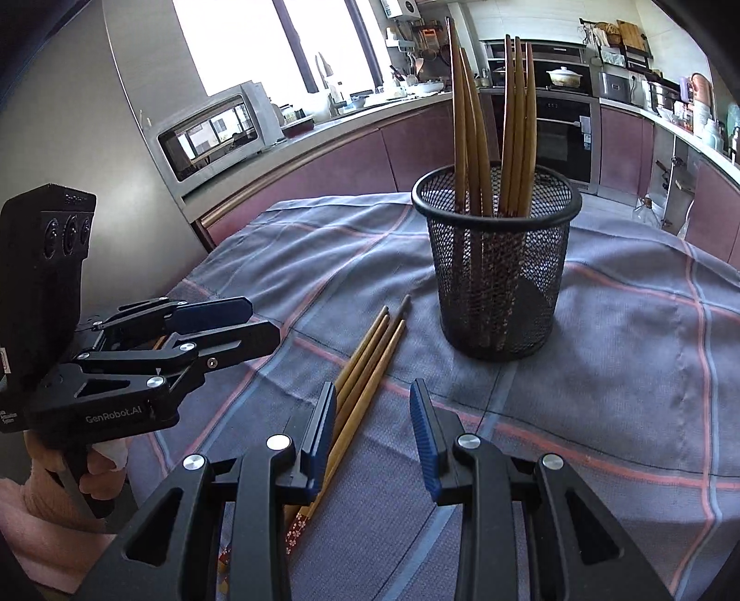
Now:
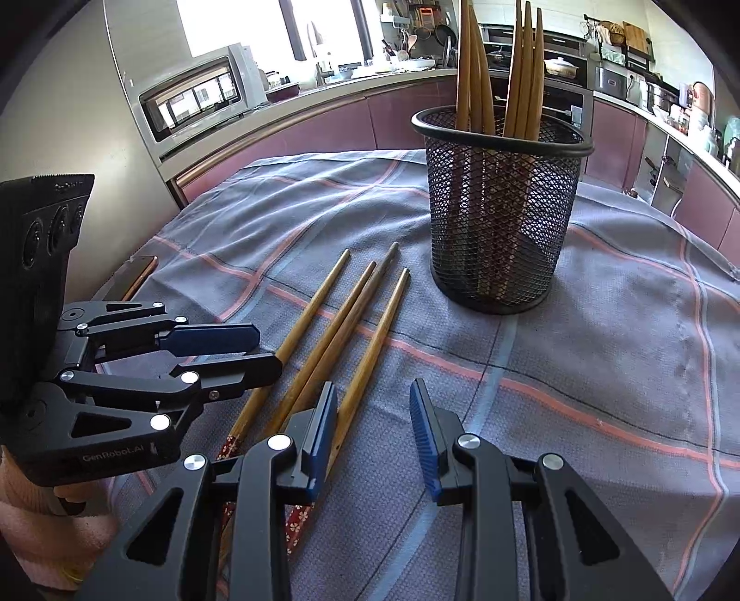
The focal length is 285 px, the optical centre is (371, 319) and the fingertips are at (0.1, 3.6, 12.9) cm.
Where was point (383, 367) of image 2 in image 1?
[396, 414]
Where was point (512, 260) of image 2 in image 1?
[510, 314]
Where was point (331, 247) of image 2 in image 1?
[350, 299]
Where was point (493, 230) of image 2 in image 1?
[492, 287]
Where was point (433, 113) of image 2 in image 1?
[434, 176]
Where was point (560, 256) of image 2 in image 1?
[559, 300]
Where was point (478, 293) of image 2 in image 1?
[480, 345]
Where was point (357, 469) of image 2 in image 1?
[373, 499]
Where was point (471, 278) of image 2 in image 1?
[474, 332]
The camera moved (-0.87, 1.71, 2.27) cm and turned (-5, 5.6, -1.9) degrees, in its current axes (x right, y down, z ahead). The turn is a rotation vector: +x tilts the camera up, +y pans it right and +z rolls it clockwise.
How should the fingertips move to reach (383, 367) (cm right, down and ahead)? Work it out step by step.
Same point in image 1: (396, 414)
Lens distortion: too large to triangulate
Estimated depth ≈ 13.8 cm
Right of the camera = (x − centre x) × depth ÷ focal length = (383 − 371) × 13.8 ÷ 285 = 0.6 cm
Down from the camera = (y − centre y) × depth ÷ focal length = (367 − 319) × 13.8 ÷ 285 = 2.3 cm
Offset = (right, down, depth) − fingertips = (0.6, 2.3, 13.8) − (0.1, 3.6, 12.9) = (0.5, -1.3, 0.9) cm
Between the fingers? maybe
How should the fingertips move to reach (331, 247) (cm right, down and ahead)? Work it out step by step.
Same point in image 1: (350, 299)
Lens distortion: too large to triangulate
Estimated depth ≈ 20.6 cm
Right of the camera ≈ -3.0 cm
Down from the camera ≈ -5.4 cm
Offset = (right, down, depth) − fingertips = (-3.0, -5.4, 20.6) − (0.1, 3.6, 12.9) = (-3.1, -9.0, 7.7) cm
Between the fingers? no
